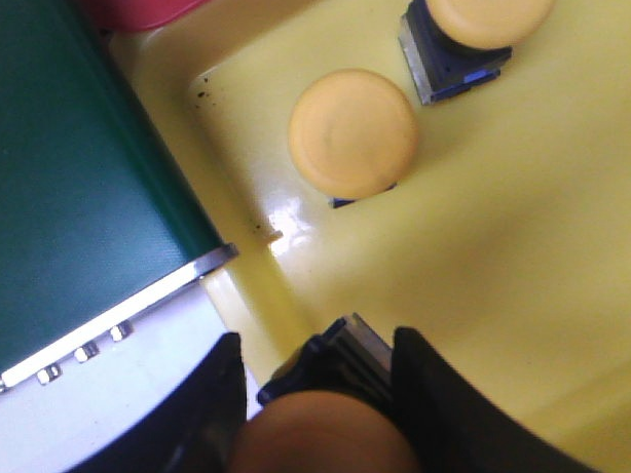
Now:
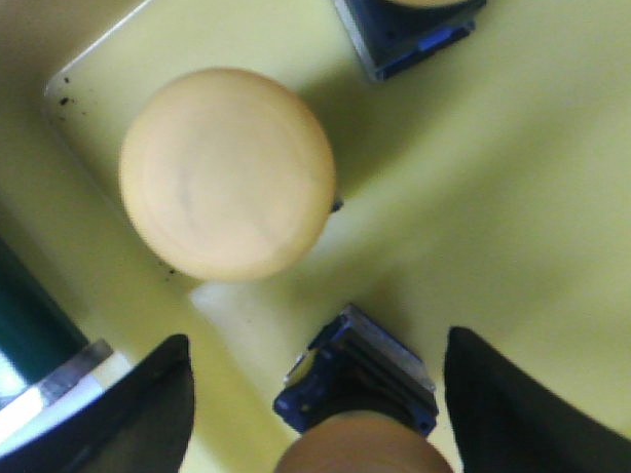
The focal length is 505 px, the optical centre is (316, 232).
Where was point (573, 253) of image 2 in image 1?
[557, 245]
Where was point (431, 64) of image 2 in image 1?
[466, 98]
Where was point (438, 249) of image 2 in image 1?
[458, 231]
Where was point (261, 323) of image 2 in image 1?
[320, 273]
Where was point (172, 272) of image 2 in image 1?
[258, 227]
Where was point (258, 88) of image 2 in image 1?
[379, 82]
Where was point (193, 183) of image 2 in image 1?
[334, 132]
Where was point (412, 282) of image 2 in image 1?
[437, 254]
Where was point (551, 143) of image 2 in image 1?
[546, 163]
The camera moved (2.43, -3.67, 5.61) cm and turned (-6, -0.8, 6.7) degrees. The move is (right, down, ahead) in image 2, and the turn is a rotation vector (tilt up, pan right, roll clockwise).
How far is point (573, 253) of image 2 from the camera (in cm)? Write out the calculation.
In image 1: (557, 245)
Lens distortion: small
With the camera's turn undone = (557, 245) rotated by (6, 0.8, -6.7) degrees = (564, 163)
Parallax in y = 163 - 253 = -90 px
Pixels from centre = 163 - 232 = -69 px
Depth = (focal length * move down - pixels from centre * move ahead) / parallax = (505 * (-3.67) - (-69) * 5.61) / (-90) = (-1853.35 - (-387.09)) / (-90) = -1466.26 / (-90) = 16.3 cm
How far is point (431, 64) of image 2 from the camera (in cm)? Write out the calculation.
In image 1: (466, 98)
Lens distortion: small
With the camera's turn undone = (466, 98) rotated by (6, 0.8, -6.7) degrees = (459, 21)
Parallax in y = 21 - 64 = -43 px
Pixels from centre = 21 - 232 = -211 px
Depth = (focal length * move down - pixels from centre * move ahead) / parallax = (505 * (-3.67) - (-211) * 5.61) / (-43) = (-1853.35 - (-1183.71)) / (-43) = -669.64 / (-43) = 15.6 cm
